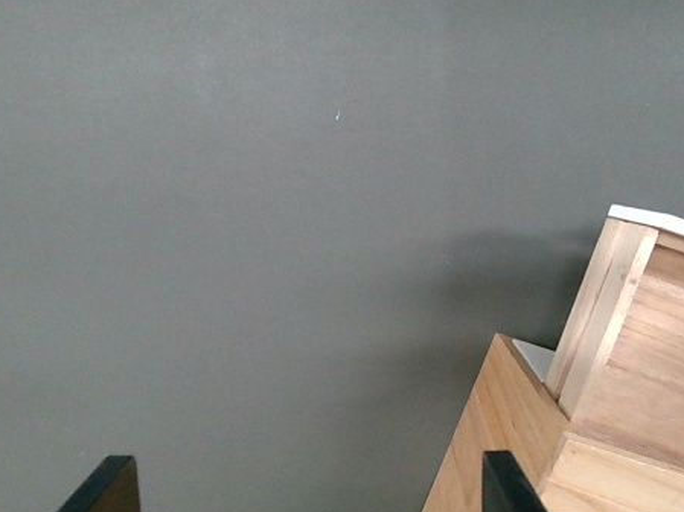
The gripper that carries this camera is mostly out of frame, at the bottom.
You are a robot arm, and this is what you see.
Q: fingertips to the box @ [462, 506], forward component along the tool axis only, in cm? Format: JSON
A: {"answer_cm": 32.7}
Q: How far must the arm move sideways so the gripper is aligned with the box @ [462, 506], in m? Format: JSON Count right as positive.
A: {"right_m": 0.106}
